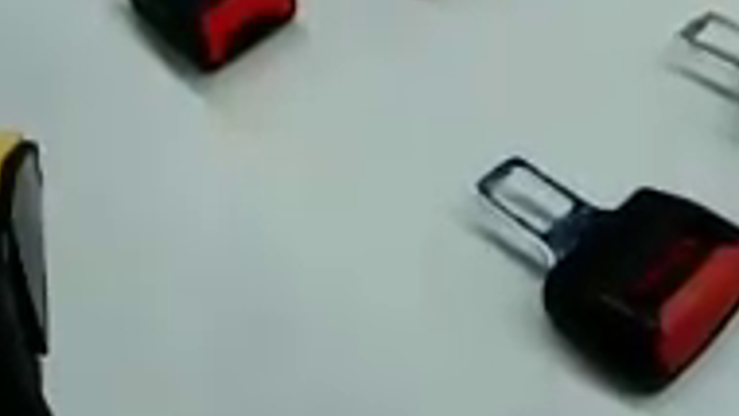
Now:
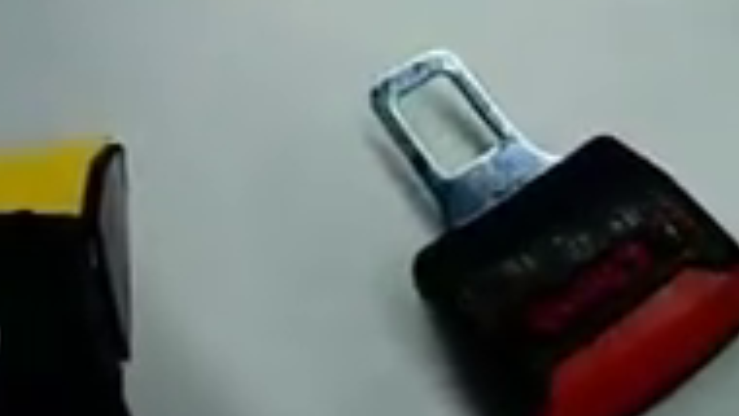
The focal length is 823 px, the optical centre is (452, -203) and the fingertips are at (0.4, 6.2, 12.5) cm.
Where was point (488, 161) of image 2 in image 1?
[564, 219]
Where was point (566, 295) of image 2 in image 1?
[653, 269]
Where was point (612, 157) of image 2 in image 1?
[653, 198]
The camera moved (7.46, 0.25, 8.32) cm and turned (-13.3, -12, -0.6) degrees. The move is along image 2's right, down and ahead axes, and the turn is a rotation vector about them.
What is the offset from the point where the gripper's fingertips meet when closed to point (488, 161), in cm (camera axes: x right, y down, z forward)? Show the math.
In image 1: (564, 219)
Lens distortion: noticeable, but triangulation still works here
Corrected for the turn = (564, 219) rotated by (13.3, 12, 0.6) degrees = (727, 15)
Disparity in x = 727 - 488 = 239 px
Pixels from centre = 727 - 452 = 275 px
Depth = (focal length * move right - pixels from centre * move ahead) / disparity = (823 * 7.46 - 275 * 8.32) / 239 = (6139.58 - 2288) / 239 = 3851.58 / 239 = 16.1 cm
Right of the camera ~ 0.7 cm
Down from the camera ~ 7.7 cm
Offset = (right, down, depth) - fingertips = (0.7, 7.7, 16.1) - (0.4, 6.2, 12.5) = (0.3, 1.5, 3.6) cm
Between the fingers? no
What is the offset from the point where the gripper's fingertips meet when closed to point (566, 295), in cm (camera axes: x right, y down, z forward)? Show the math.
In image 1: (653, 269)
Lens distortion: too large to triangulate
Estimated depth ~ 11.3 cm
Right of the camera ~ 1.8 cm
Down from the camera ~ 8.0 cm
Offset = (right, down, depth) - fingertips = (1.8, 8.0, 11.3) - (0.4, 6.2, 12.5) = (1.4, 1.8, -1.2) cm
Between the fingers? maybe
